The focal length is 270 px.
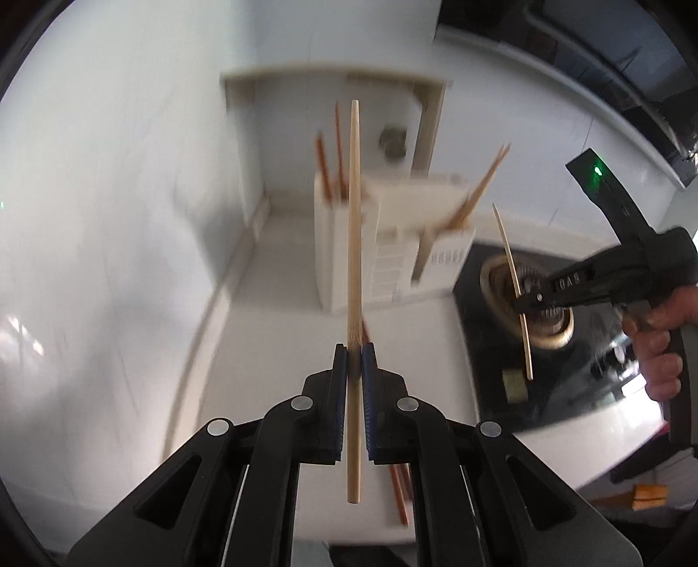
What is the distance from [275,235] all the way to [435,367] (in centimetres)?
36.0

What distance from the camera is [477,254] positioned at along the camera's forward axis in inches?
18.92

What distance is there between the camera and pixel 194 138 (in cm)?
22.4

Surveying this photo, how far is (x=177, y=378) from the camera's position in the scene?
0.780 ft

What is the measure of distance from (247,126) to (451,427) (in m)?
0.47

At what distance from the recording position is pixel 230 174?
0.34 metres

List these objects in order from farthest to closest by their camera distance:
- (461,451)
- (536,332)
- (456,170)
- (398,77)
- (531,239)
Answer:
1. (531,239)
2. (456,170)
3. (536,332)
4. (398,77)
5. (461,451)

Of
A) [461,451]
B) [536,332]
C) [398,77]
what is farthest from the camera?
[536,332]

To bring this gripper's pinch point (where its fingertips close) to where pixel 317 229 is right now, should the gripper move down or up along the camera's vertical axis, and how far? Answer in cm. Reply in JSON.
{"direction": "up", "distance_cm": 10.3}

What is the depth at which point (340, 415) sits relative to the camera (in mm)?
77

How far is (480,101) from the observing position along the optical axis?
35.4 cm

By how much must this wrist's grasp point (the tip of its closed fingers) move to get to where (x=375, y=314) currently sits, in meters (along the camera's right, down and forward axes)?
(0.033, 0.004, 0.247)

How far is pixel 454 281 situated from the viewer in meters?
0.39

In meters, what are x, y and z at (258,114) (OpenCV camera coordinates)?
(-0.167, -0.310, 0.385)

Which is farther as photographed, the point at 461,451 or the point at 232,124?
the point at 232,124

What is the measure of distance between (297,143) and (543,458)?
634 millimetres

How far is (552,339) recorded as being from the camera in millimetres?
343

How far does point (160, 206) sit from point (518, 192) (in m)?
0.64

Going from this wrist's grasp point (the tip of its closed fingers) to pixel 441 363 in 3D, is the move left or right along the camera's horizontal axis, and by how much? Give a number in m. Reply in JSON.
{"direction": "right", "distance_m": 0.119}

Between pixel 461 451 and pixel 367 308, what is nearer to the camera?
pixel 461 451

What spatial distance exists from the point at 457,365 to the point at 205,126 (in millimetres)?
440

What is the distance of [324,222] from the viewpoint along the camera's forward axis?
26.6 cm

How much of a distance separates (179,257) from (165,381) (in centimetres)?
13.1

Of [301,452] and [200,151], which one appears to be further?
[200,151]

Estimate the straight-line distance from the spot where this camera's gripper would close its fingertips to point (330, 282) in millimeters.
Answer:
197

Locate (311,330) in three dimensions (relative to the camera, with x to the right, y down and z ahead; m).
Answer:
(-0.054, 0.058, 0.353)

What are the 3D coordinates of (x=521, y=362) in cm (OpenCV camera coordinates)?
(24.9, 11.1, 32.7)
